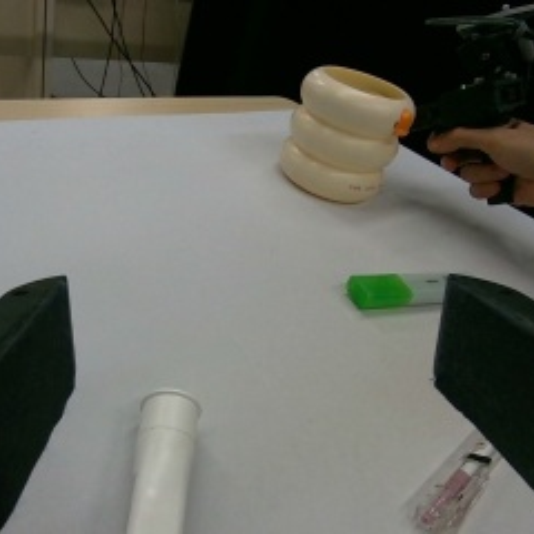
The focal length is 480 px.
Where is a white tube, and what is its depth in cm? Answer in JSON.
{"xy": [170, 410], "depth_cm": 19.8}
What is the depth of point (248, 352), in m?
0.268
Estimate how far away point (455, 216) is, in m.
0.490
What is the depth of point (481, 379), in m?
0.086
